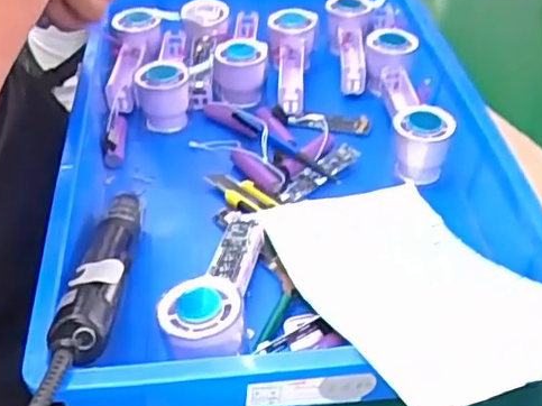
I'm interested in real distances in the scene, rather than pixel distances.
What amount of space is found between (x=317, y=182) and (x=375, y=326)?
0.160 meters

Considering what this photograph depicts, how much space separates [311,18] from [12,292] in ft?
1.461

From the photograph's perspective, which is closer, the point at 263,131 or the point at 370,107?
the point at 263,131

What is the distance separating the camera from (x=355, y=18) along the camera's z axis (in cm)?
80.9

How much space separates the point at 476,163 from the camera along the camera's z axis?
602 millimetres

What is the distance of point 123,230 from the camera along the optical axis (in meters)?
0.531

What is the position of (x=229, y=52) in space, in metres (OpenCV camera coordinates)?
(-0.046, -0.166, 0.743)

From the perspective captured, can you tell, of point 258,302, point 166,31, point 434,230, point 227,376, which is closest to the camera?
point 227,376

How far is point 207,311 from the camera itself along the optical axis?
1.479ft

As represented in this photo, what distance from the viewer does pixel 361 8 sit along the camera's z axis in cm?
80.9

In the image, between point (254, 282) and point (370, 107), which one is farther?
point (370, 107)

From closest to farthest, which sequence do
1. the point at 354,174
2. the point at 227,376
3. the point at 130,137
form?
the point at 227,376 < the point at 354,174 < the point at 130,137

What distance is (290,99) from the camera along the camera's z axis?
2.346 feet

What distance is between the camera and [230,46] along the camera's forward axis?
0.742m

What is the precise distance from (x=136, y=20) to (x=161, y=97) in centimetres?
15.9

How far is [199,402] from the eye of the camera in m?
0.439

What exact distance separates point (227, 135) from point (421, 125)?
0.638 ft

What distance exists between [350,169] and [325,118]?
0.088 metres

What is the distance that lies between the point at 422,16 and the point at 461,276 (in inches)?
13.35

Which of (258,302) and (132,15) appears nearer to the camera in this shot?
(258,302)

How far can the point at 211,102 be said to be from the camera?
0.740 m

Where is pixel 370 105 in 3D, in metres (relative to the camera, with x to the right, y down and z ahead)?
(0.115, -0.111, 0.774)

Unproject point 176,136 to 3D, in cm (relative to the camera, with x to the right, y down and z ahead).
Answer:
(-9.8, -7.0, 70.4)
